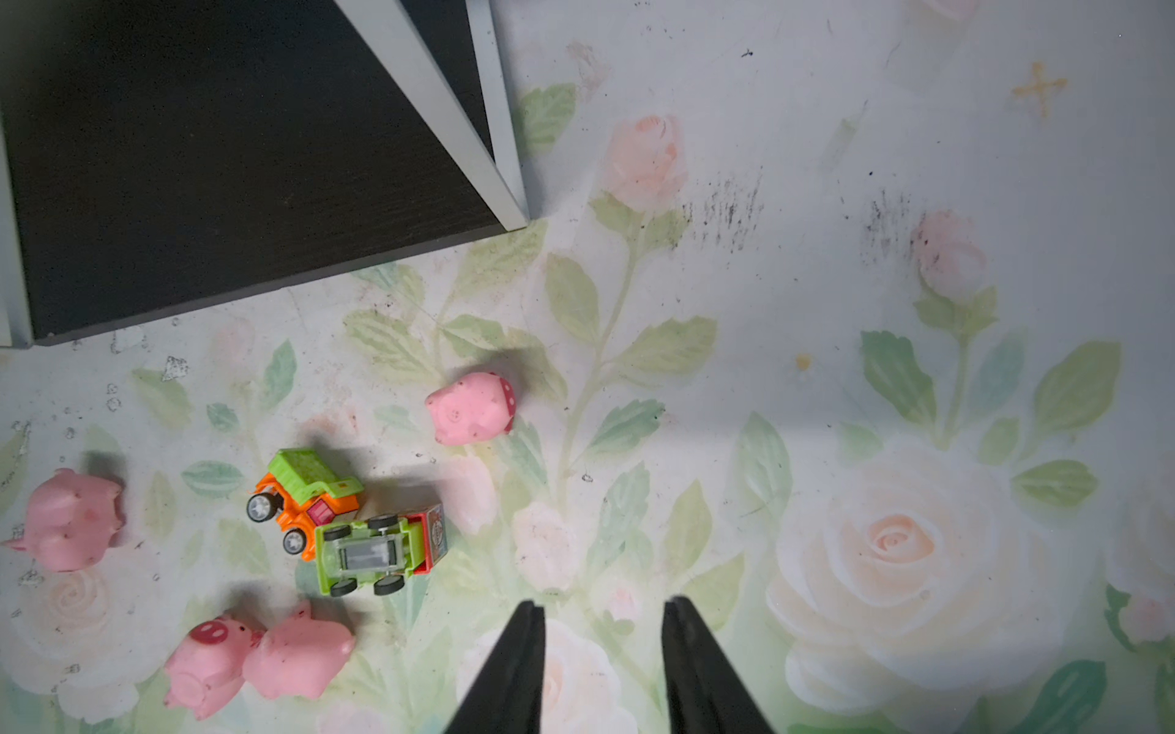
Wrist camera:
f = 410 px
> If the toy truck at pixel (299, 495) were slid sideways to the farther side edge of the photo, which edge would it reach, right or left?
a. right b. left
a
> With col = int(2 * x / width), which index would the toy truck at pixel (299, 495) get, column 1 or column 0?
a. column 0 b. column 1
a
